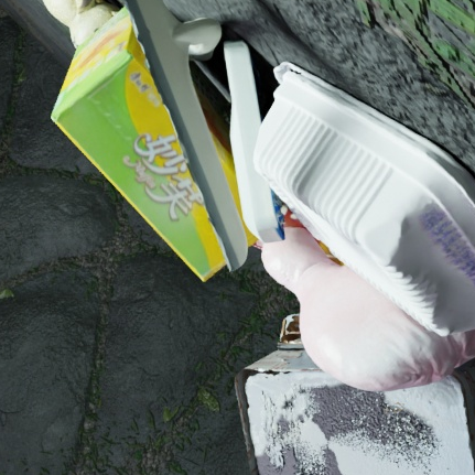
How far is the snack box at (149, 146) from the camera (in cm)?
75.1
